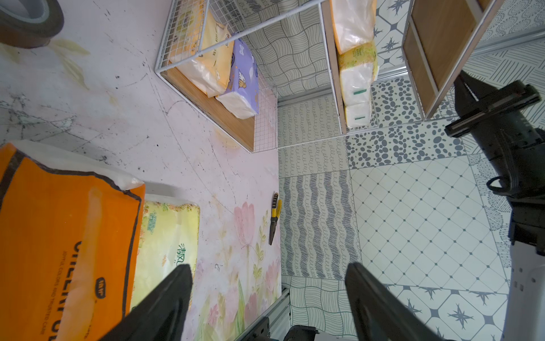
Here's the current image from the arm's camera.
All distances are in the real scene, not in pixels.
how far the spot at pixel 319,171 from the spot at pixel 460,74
Going straight from the spot at pixel 319,171 to the spot at pixel 460,74 covers 491 mm.

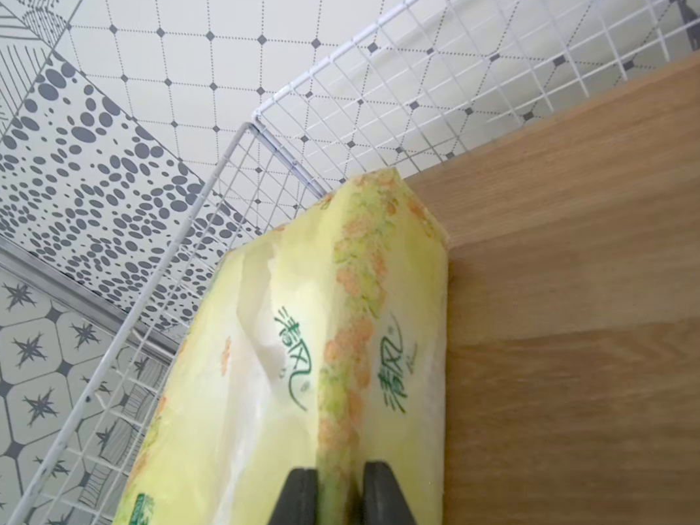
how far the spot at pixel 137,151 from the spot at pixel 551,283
Going straight from the spot at pixel 137,151 to the spot at pixel 551,283 covers 447 mm.

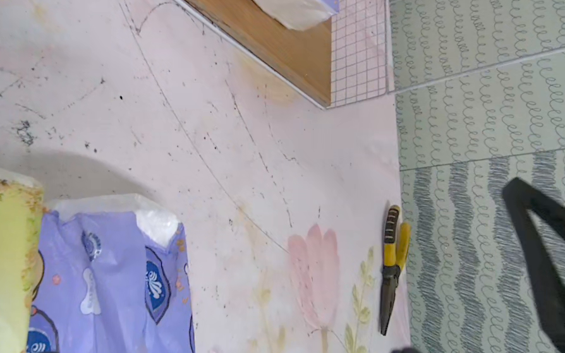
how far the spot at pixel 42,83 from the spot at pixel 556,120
Going straight from the spot at pixel 42,83 to the spot at pixel 556,120 covers 687 mm.

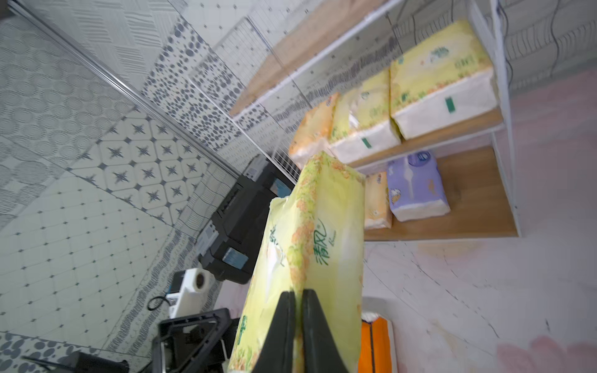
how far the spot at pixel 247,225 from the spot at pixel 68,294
Going straight from the spot at pixel 247,225 to the spot at pixel 68,294 covers 490 mm.

